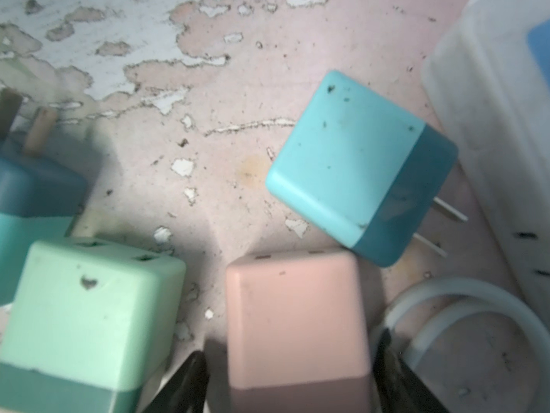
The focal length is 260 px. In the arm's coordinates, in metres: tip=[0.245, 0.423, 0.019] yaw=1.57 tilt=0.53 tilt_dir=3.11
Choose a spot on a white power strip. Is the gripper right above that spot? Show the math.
White power strip: pixel (536, 75)
Spot straight below the gripper: (286, 360)
Gap right in the image ≈ 0.067 m
Gap up in the image ≈ 0.084 m
Image right, in the arm's axes = (cos(yaw), sin(yaw)) = (cos(1.57), sin(1.57)) = (0.001, 1.000)
Image up, in the arm's axes = (-sin(yaw), cos(yaw)) = (-1.000, 0.001)
Move = gap right × image right + gap up × image up = 0.067 × (0.001, 1.000) + 0.084 × (-1.000, 0.001) = (-0.084, 0.067) m
Goal = tip + move = (0.245, 0.423) + (-0.084, 0.067) = (0.161, 0.490) m
Length of the move = √((-0.084)² + 0.067²) = 0.107 m
Lined up (within 0.02 m)? 0.107 ≥ 0.02, so no
